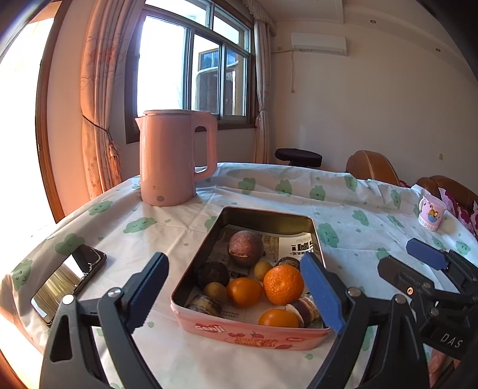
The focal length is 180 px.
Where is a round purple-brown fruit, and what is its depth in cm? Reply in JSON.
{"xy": [246, 246], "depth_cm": 22.2}
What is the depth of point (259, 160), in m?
2.435
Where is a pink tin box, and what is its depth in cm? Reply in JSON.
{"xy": [243, 330], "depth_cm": 12.4}
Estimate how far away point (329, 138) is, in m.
2.172
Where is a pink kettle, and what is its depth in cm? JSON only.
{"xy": [168, 173], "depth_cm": 37.7}
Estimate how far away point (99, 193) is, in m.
0.749
